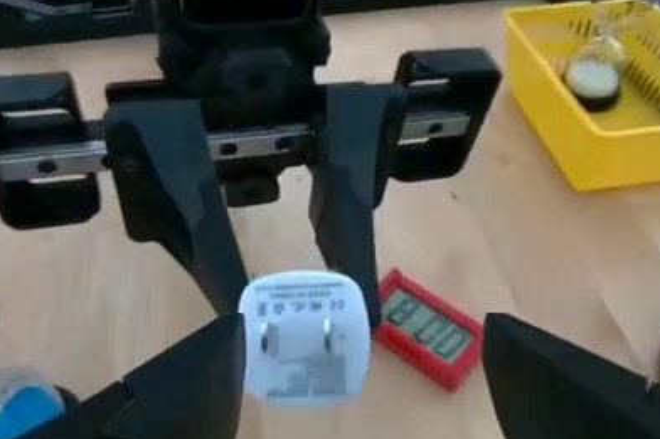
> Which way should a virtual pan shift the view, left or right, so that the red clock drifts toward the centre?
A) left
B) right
B)
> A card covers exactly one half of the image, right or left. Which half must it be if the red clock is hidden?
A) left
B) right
B)
